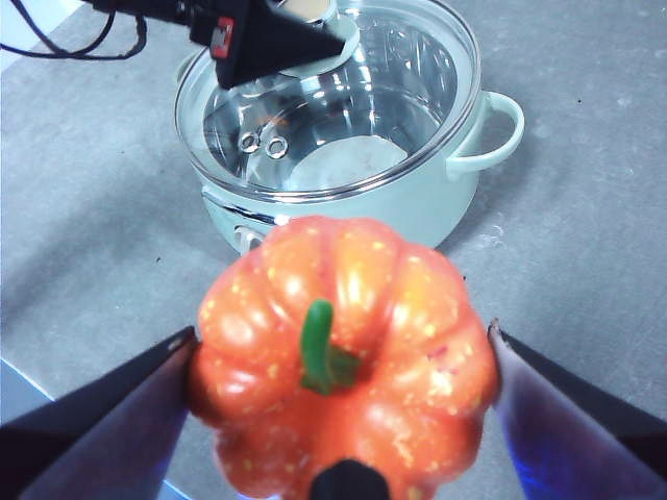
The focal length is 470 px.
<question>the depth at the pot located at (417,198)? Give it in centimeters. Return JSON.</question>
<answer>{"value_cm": 33.5}</answer>
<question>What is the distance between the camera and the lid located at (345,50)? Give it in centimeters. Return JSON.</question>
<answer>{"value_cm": 35.0}</answer>
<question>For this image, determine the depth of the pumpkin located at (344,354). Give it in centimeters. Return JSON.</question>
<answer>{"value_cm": 9.8}</answer>
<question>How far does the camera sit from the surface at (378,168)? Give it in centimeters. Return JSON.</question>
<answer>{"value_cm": 48.4}</answer>
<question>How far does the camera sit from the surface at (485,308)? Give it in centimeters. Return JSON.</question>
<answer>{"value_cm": 39.0}</answer>
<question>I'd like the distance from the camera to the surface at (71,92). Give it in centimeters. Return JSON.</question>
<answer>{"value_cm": 67.0}</answer>
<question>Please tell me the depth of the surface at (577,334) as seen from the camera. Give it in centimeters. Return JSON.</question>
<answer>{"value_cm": 36.6}</answer>
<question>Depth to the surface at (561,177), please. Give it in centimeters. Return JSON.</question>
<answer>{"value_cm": 44.8}</answer>
